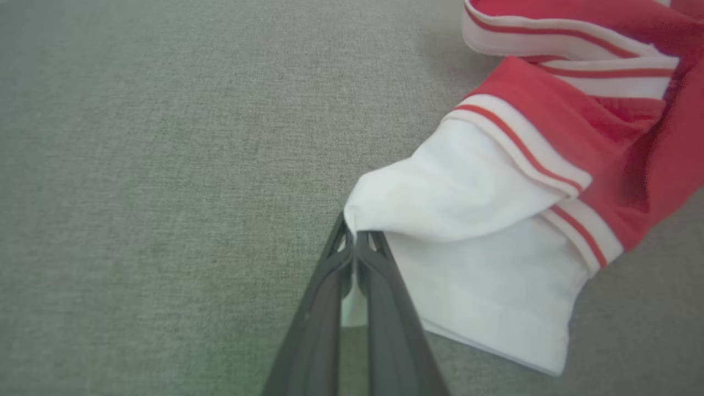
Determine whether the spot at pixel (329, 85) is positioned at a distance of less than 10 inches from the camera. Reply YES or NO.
YES
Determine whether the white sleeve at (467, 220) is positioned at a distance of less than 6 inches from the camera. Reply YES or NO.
YES
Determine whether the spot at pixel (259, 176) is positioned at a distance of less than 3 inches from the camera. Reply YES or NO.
NO
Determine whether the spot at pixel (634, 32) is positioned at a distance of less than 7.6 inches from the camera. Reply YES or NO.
YES
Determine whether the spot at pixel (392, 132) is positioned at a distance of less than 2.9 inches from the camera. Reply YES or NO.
NO
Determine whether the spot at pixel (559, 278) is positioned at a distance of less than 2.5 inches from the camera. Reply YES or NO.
NO
